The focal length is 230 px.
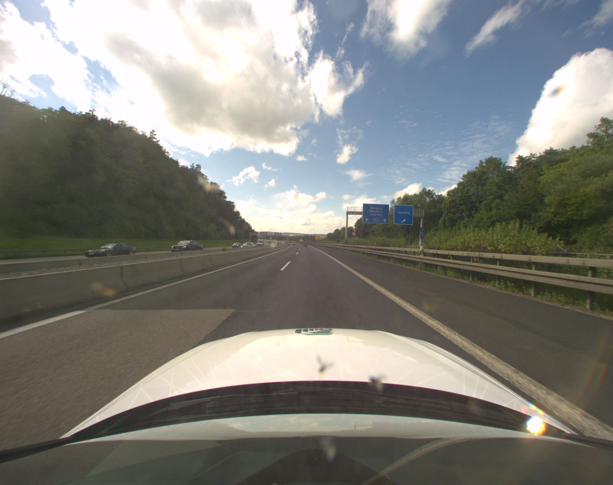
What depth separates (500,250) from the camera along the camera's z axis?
27.3 feet

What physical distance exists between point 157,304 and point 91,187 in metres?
65.7

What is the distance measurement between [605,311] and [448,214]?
135 ft

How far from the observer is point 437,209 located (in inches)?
2126

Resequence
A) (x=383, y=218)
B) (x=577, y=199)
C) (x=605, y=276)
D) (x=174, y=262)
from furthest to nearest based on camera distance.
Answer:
(x=383, y=218)
(x=577, y=199)
(x=174, y=262)
(x=605, y=276)

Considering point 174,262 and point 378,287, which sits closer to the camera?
point 378,287

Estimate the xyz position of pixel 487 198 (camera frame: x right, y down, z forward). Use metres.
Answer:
(27.19, -6.43, 35.26)

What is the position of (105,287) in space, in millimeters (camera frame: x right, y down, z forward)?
(-6245, 1375, 6962)

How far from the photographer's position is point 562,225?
24109mm

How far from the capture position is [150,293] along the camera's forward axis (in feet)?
23.6

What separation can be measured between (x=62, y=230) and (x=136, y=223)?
18.6m

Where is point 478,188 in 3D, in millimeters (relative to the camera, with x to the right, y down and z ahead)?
(26129, -8062, 35745)

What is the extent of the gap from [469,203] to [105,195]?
82.3 m

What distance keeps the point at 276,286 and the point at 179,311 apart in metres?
3.44

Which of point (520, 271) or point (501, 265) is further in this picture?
point (501, 265)

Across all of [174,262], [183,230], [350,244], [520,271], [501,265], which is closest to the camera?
[520,271]

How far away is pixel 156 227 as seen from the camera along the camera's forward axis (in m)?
64.7

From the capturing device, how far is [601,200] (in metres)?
20.9

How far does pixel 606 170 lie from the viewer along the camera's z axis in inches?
866

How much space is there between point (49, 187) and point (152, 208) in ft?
84.9

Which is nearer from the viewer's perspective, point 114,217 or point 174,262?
point 174,262

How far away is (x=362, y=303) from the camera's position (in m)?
5.68

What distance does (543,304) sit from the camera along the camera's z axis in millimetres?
5373
